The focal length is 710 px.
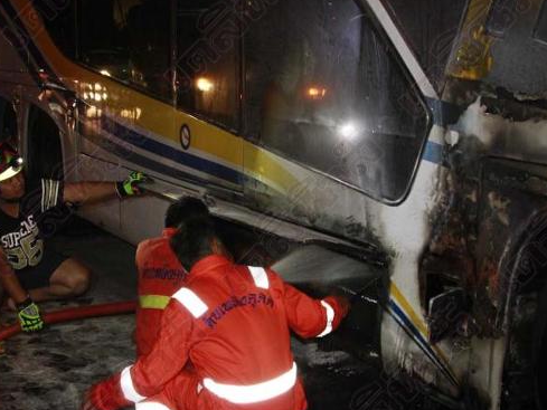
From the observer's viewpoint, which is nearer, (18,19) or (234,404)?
(234,404)

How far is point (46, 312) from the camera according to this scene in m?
4.77

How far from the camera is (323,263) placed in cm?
376

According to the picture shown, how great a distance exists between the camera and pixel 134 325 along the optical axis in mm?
4628

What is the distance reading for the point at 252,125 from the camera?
3.85 m

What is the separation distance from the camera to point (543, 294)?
2.84 m

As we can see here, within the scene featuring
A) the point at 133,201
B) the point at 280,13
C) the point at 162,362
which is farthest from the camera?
the point at 133,201

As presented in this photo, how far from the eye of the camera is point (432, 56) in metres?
2.84

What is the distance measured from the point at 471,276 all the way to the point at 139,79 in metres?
2.84

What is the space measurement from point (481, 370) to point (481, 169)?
0.80 m

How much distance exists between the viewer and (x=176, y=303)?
244 cm

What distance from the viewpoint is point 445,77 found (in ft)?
9.19

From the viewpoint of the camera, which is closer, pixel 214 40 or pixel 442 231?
pixel 442 231

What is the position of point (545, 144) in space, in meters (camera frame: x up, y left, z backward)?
(0.21, -0.95, -2.49)

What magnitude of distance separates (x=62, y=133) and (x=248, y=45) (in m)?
2.76

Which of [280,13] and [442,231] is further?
[280,13]

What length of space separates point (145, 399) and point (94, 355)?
1545 mm

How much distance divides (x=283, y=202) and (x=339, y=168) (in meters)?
0.47

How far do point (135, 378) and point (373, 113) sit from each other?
1.53 m

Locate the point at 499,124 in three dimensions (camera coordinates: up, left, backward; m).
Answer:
(0.30, -0.84, -2.65)

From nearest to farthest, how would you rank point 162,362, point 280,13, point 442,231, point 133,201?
point 162,362, point 442,231, point 280,13, point 133,201

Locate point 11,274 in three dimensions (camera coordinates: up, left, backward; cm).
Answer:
(-38, 144, -393)

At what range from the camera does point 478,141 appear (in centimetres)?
273
